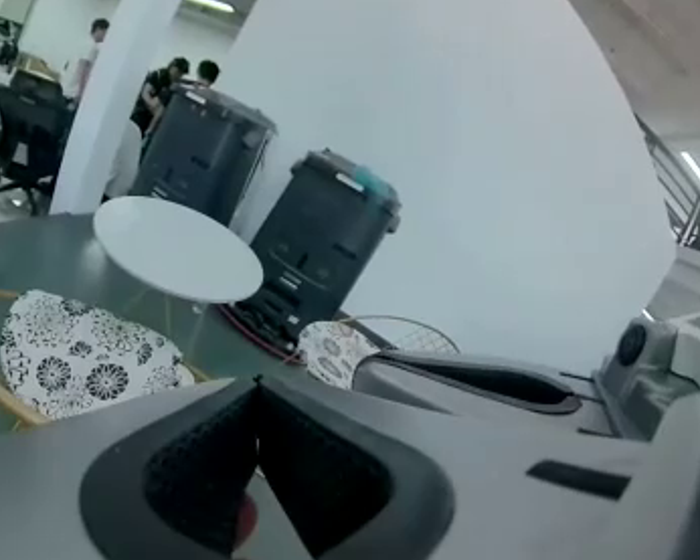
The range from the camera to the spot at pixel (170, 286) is 2 feet.
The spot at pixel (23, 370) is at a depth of 1 foot.
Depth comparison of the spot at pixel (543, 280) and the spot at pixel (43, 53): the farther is the spot at pixel (43, 53).
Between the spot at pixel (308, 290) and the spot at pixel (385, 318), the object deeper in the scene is the spot at pixel (385, 318).
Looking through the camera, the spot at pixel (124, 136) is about 5 feet away.
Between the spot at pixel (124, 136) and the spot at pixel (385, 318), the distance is 7 feet.
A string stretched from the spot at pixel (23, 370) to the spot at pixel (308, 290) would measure 4 feet.
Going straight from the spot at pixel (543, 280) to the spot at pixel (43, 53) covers 21 feet.
